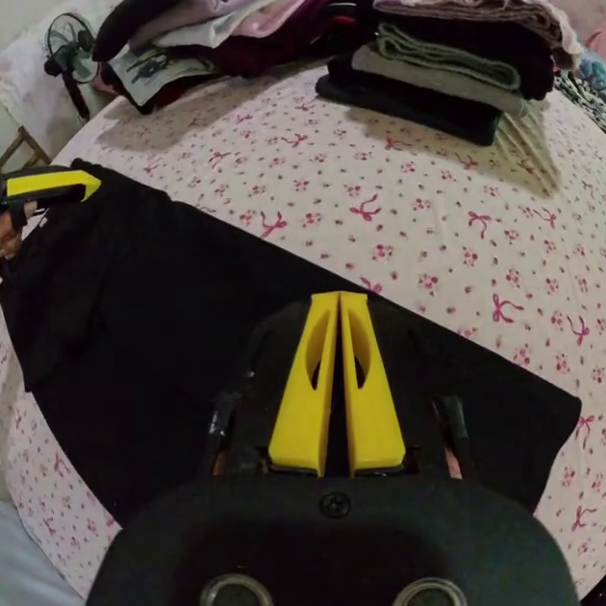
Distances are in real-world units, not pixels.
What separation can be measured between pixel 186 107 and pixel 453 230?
1.607ft

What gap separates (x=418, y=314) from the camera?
0.20 meters

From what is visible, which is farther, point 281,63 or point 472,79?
point 281,63

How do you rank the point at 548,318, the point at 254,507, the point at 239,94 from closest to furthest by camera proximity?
the point at 254,507 < the point at 548,318 < the point at 239,94

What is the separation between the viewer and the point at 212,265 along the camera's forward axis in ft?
0.79

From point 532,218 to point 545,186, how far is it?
0.250ft

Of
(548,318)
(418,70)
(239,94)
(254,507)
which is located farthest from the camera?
(239,94)

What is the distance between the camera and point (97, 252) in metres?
0.28

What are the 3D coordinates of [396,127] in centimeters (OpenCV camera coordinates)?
(11.6, -22.6, 28.7)

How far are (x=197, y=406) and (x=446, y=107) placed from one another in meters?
0.42

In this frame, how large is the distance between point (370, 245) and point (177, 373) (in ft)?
0.65

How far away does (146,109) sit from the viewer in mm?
378

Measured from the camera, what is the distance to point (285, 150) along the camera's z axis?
0.965 ft

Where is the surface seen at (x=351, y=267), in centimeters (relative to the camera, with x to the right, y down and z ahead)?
(4.1, -3.0, 22.5)

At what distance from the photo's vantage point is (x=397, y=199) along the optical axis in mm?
244

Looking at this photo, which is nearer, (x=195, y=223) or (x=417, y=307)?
(x=417, y=307)

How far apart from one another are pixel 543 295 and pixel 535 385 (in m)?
0.09

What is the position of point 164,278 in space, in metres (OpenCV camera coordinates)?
(-0.136, -0.023, 0.243)

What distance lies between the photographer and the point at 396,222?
0.23 metres

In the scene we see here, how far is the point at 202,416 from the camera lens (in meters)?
0.19

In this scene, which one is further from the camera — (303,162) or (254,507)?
(303,162)

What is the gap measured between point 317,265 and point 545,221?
259mm

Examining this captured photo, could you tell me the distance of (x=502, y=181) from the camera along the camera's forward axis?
0.24 meters
